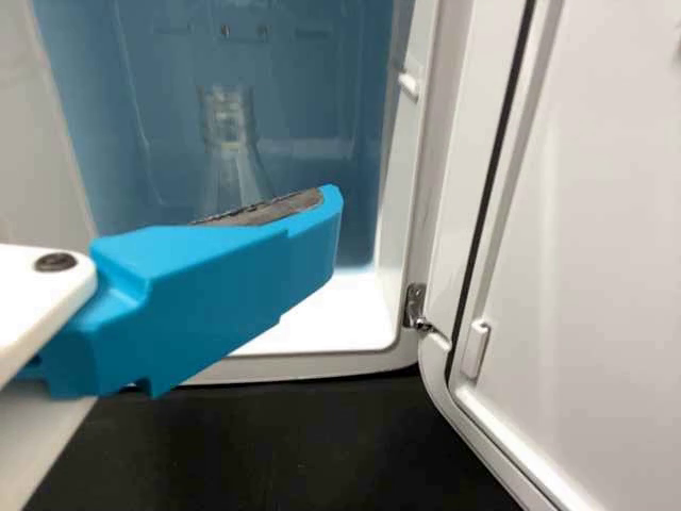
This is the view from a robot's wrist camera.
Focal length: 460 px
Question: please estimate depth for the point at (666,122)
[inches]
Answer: 5.7 in

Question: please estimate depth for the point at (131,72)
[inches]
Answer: 15.2 in

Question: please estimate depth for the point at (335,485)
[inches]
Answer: 10.3 in

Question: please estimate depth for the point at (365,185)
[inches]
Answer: 15.6 in

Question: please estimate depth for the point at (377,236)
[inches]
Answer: 13.6 in

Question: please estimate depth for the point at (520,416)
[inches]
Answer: 9.2 in

